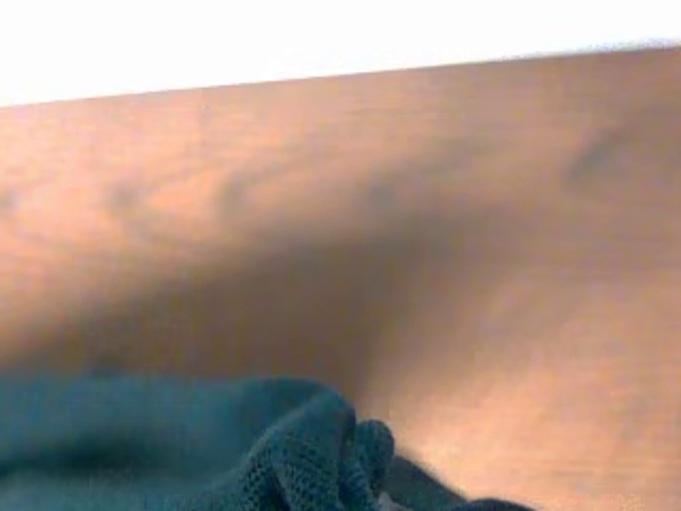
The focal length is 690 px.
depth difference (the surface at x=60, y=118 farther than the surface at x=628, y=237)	15.7 centimetres.
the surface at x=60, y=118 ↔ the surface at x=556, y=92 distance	39.0 centimetres.
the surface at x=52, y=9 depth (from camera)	48.5 centimetres.
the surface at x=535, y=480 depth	38.4 centimetres.
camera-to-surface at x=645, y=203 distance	42.0 centimetres.
